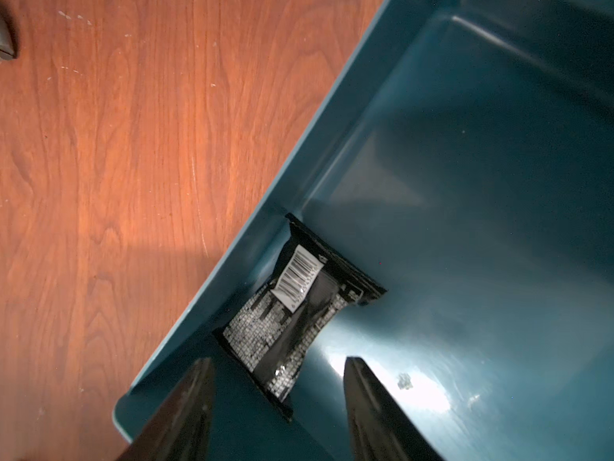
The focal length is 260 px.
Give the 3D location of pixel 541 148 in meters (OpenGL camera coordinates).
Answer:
(0.100, 0.033, -0.122)

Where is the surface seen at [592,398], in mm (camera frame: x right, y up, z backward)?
(118, -65, -123)

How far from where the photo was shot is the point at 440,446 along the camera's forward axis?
0.135 metres

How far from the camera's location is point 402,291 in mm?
135

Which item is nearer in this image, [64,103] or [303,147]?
[303,147]

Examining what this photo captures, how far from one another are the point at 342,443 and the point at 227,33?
22.4cm

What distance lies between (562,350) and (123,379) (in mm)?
244

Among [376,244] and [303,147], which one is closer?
[303,147]

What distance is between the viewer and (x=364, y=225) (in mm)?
137

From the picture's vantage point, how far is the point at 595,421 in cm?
12.3

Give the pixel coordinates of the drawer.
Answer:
(307, 156)

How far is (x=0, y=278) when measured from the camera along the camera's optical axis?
7.55 inches

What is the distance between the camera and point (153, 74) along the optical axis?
16.1 cm

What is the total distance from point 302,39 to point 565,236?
15.1 centimetres

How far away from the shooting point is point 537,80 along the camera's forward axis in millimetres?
122

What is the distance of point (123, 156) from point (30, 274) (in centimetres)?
12.1

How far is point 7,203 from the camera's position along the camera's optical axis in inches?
7.40

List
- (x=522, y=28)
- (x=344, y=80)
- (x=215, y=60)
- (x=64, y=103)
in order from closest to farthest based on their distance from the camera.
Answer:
1. (x=344, y=80)
2. (x=522, y=28)
3. (x=215, y=60)
4. (x=64, y=103)
